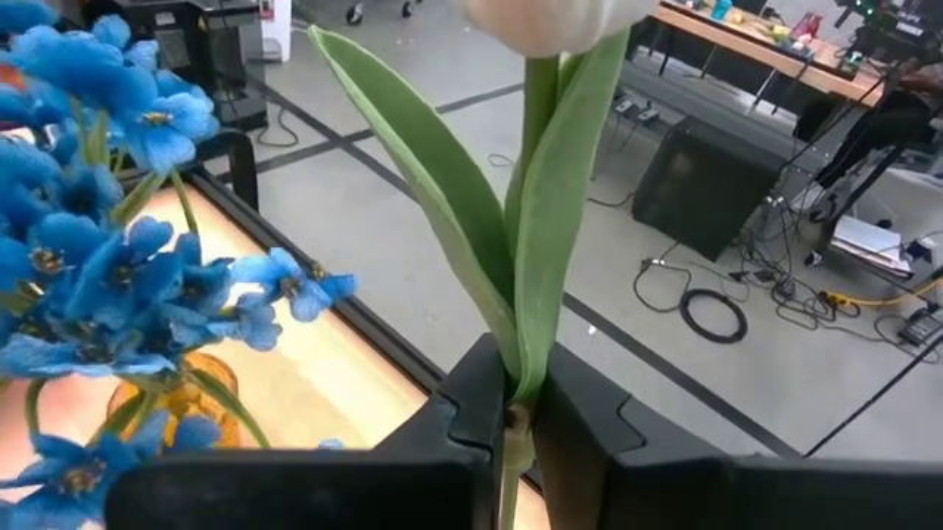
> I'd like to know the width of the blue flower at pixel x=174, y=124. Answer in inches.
approx. 1.2 inches
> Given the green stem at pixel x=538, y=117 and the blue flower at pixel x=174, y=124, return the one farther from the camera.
the blue flower
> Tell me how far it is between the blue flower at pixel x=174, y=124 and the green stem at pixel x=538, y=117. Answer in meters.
approx. 0.149 meters
